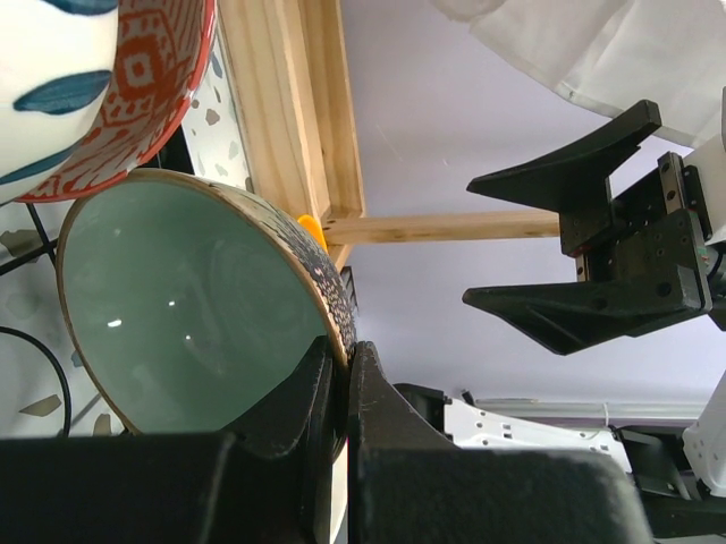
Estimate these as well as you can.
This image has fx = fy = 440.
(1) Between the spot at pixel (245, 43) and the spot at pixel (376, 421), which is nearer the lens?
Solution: It looks like the spot at pixel (376, 421) is nearer.
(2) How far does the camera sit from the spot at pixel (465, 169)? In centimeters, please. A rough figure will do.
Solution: Approximately 62 centimetres.
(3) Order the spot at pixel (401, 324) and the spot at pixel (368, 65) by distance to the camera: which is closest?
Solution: The nearer one is the spot at pixel (368, 65).
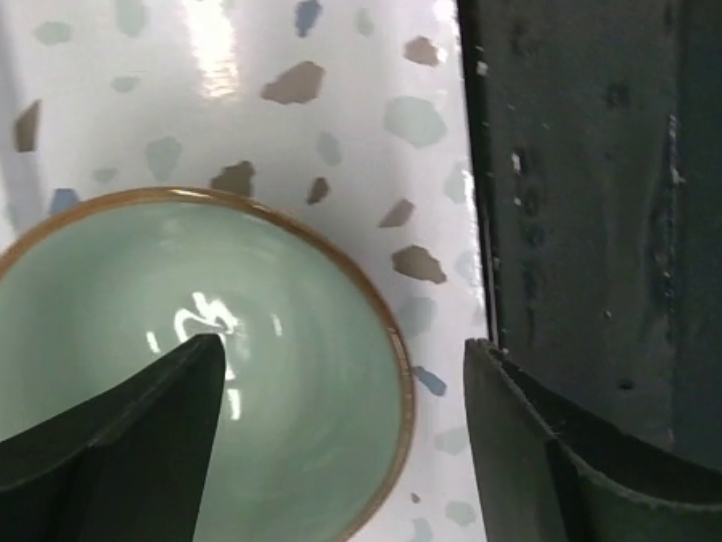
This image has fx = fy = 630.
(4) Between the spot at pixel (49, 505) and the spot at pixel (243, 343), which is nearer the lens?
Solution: It looks like the spot at pixel (49, 505) is nearer.
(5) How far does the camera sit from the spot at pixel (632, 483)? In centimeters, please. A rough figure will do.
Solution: Approximately 7 centimetres.
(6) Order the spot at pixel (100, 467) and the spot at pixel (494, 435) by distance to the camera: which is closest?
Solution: The nearer one is the spot at pixel (100, 467).
